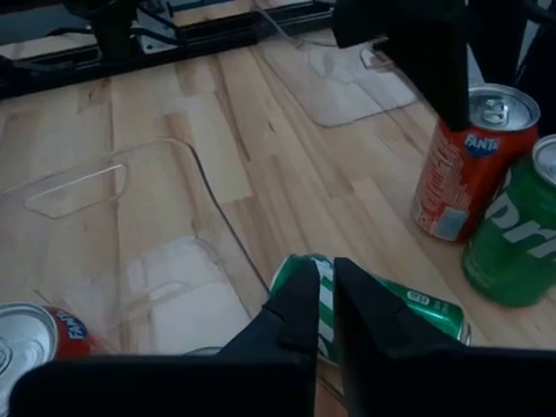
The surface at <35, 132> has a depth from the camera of 0.470 meters.
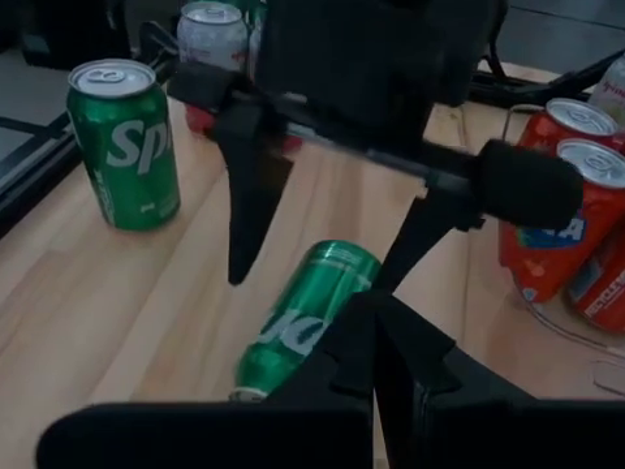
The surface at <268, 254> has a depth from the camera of 0.356 meters.
